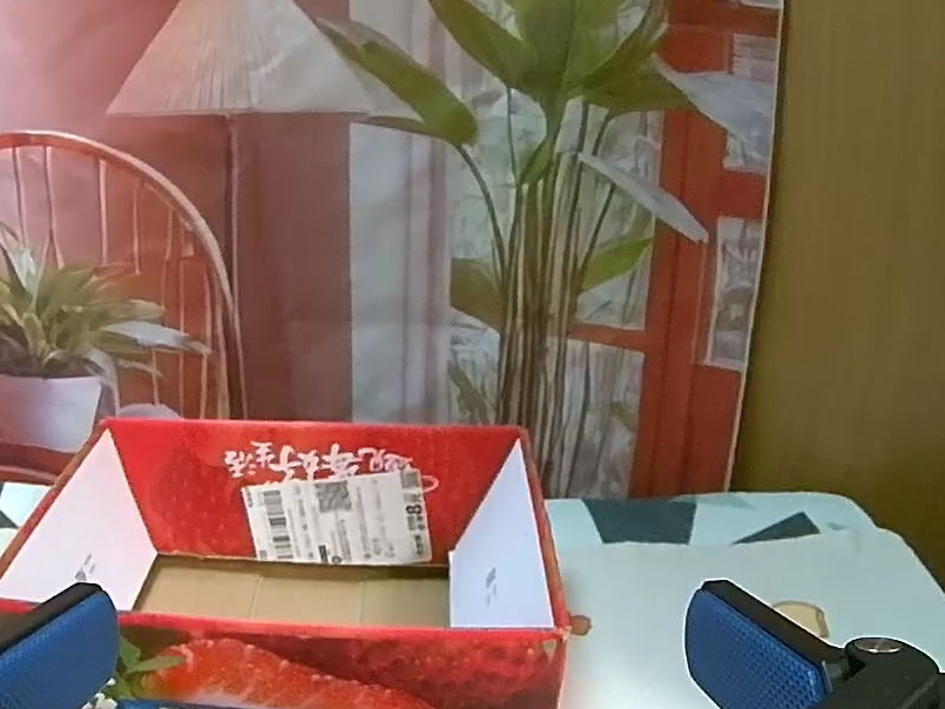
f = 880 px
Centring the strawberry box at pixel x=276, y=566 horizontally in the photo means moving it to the right.
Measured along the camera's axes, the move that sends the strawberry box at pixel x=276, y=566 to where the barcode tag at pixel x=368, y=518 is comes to 7.3 centimeters to the right, 4.3 centimeters up and 2.7 centimeters back.
